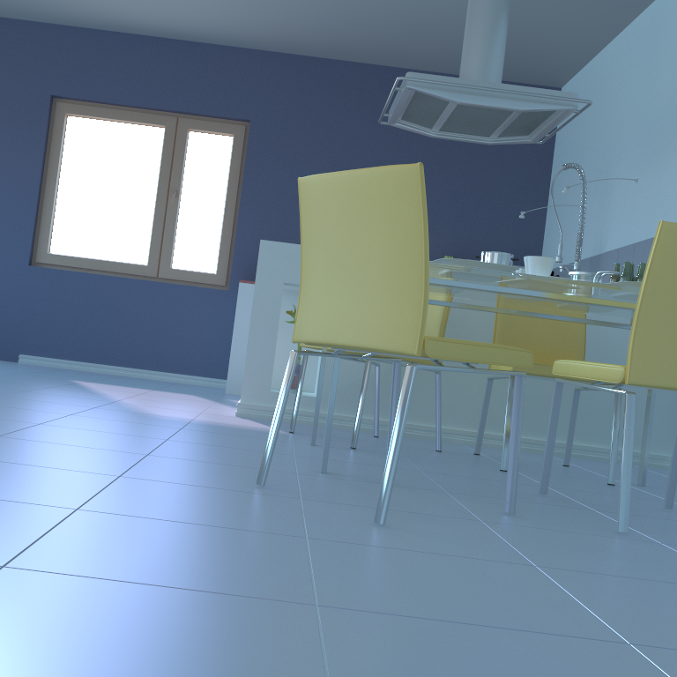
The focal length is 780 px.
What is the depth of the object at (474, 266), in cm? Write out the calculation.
Edges: (429, 265), (519, 267)
Real size: about 25.3 cm
Size in the image = sqrt((519 - 429)^2 + (267 - 265)^2) = 90 px
Depth = focal length * real size / size in the image = 780 * 25.3 / 90 = 219.3 cm
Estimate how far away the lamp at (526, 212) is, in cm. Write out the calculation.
Edges: (518, 217), (579, 204)
Real size: about 40.2 cm
Size in the image = sqrt((579 - 518)^2 + (217 - 204)^2) = 62 px
Depth = focal length * real size / size in the image = 780 * 40.2 / 62 = 505.7 cm
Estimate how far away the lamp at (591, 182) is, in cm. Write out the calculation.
Edges: (562, 190), (638, 178)
Real size: about 41.9 cm
Size in the image = sqrt((638 - 562)^2 + (190 - 178)^2) = 77 px
Depth = focal length * real size / size in the image = 780 * 41.9 / 77 = 424.4 cm
